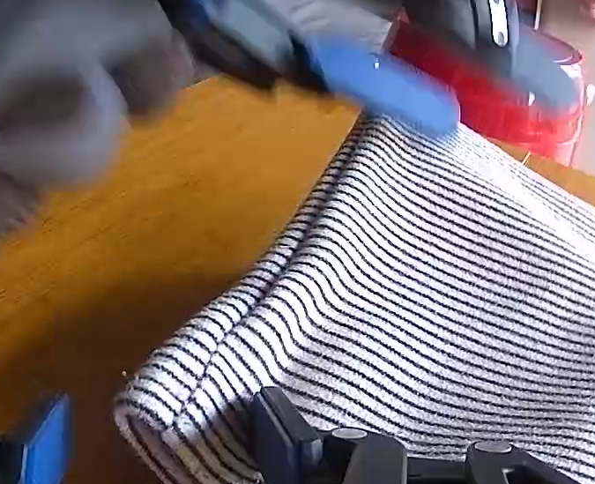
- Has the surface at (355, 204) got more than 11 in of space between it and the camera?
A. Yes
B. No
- B
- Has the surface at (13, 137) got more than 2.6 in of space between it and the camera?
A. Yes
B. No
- A
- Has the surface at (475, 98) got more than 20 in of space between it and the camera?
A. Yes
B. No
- A
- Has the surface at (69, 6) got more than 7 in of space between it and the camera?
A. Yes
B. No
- B
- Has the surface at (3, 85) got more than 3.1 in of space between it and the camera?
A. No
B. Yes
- B
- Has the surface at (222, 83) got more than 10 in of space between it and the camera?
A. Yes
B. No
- A
